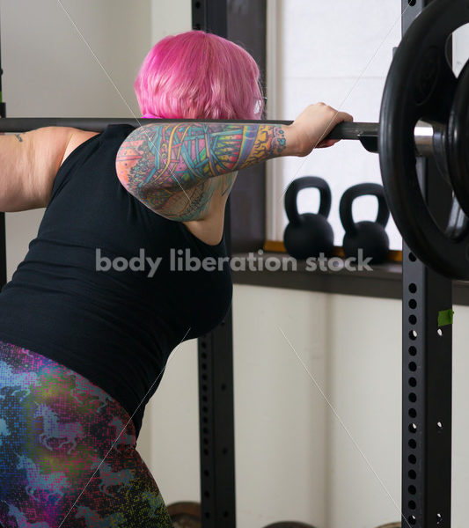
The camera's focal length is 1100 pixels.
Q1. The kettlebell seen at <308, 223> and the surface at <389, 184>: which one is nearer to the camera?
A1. the surface at <389, 184>

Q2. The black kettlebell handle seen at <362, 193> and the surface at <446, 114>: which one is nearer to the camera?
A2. the surface at <446, 114>

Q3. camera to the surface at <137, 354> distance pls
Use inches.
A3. 98.2 in

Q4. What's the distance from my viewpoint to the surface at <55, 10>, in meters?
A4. 3.642 m

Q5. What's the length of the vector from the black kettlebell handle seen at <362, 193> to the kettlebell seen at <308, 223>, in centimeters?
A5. 24.5 cm

